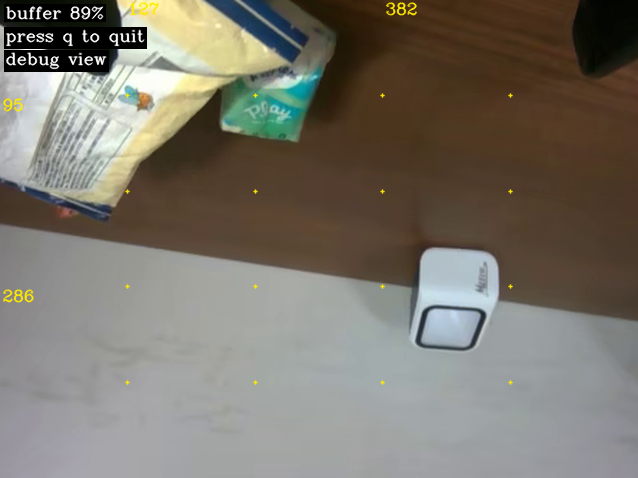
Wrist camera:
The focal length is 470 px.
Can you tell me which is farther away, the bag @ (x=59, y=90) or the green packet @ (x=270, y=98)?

the green packet

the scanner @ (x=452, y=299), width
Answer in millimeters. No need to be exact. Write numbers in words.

ninety-four millimetres

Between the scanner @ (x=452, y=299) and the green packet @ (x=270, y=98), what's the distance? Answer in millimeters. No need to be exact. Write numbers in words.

three hundred thirty-six millimetres

